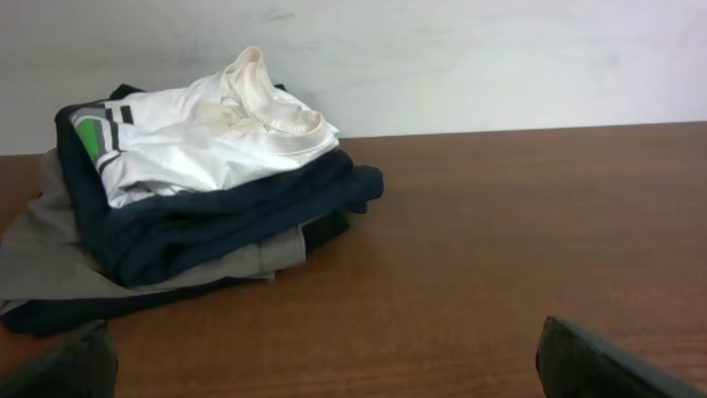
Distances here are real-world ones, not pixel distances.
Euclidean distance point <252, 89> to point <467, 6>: 30.8 centimetres
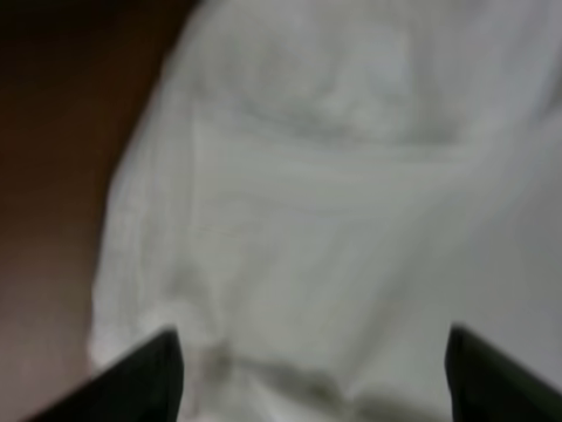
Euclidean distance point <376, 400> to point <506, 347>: 7.8 centimetres
